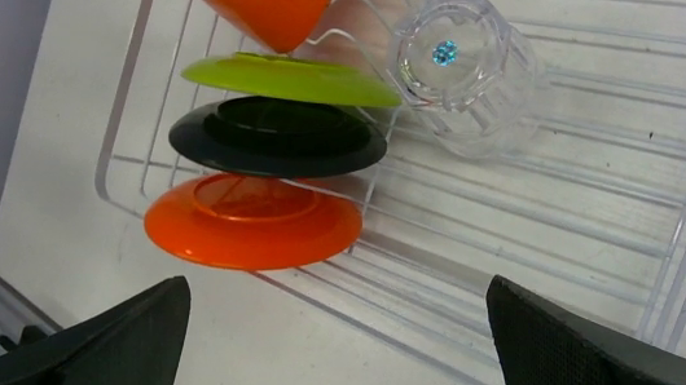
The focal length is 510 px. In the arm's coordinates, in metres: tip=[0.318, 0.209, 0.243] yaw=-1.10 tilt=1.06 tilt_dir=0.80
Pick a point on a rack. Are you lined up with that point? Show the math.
Rack: pixel (603, 217)
Spot straight below the gripper: (508, 263)
Error right in the image ≈ 0.060 m
Error up in the image ≈ 0.029 m
Image right, in the arm's axes = (cos(yaw), sin(yaw)) = (cos(-1.10), sin(-1.10)) = (0.454, -0.891)
Image up, in the arm's axes = (-sin(yaw), cos(yaw)) = (0.891, 0.454)
Move = error right × image right + error up × image up = 0.060 × (0.454, -0.891) + 0.029 × (0.891, 0.454) = (0.053, -0.040) m
New position = tip + move = (0.318, 0.209) + (0.053, -0.040) = (0.371, 0.169) m
Distance to move = √(0.053² + (-0.040)²) = 0.066 m
Lined up (within 0.02 m)? 0.066 ≥ 0.02, so no
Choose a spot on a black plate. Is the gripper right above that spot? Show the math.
Black plate: pixel (253, 136)
Spot straight below the gripper: (508, 263)
Error right in the image ≈ -0.123 m
Error up in the image ≈ 0.078 m
Image right, in the arm's axes = (cos(yaw), sin(yaw)) = (cos(-1.10), sin(-1.10)) = (0.454, -0.891)
Image up, in the arm's axes = (-sin(yaw), cos(yaw)) = (0.891, 0.454)
Move = error right × image right + error up × image up = -0.123 × (0.454, -0.891) + 0.078 × (0.891, 0.454) = (0.014, 0.145) m
New position = tip + move = (0.318, 0.209) + (0.014, 0.145) = (0.332, 0.354) m
Distance to move = √(0.014² + 0.145²) = 0.146 m
Lined up (within 0.02 m)? 0.146 ≥ 0.02, so no
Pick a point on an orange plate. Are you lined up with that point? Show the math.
Orange plate: pixel (223, 220)
Spot straight below the gripper: (508, 263)
Error right in the image ≈ -0.143 m
Error up in the image ≈ 0.027 m
Image right, in the arm's axes = (cos(yaw), sin(yaw)) = (cos(-1.10), sin(-1.10)) = (0.454, -0.891)
Image up, in the arm's axes = (-sin(yaw), cos(yaw)) = (0.891, 0.454)
Move = error right × image right + error up × image up = -0.143 × (0.454, -0.891) + 0.027 × (0.891, 0.454) = (-0.041, 0.140) m
New position = tip + move = (0.318, 0.209) + (-0.041, 0.140) = (0.277, 0.349) m
Distance to move = √((-0.041)² + 0.140²) = 0.146 m
Lined up (within 0.02 m)? 0.146 ≥ 0.02, so no
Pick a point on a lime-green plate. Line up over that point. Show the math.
Lime-green plate: pixel (246, 72)
Spot straight below the gripper: (508, 263)
Error right in the image ≈ -0.114 m
Error up in the image ≈ 0.111 m
Image right, in the arm's axes = (cos(yaw), sin(yaw)) = (cos(-1.10), sin(-1.10)) = (0.454, -0.891)
Image up, in the arm's axes = (-sin(yaw), cos(yaw)) = (0.891, 0.454)
Move = error right × image right + error up × image up = -0.114 × (0.454, -0.891) + 0.111 × (0.891, 0.454) = (0.047, 0.152) m
New position = tip + move = (0.318, 0.209) + (0.047, 0.152) = (0.365, 0.361) m
Distance to move = √(0.047² + 0.152²) = 0.159 m
Already lined up (within 0.02 m)? 0.159 ≥ 0.02, so no
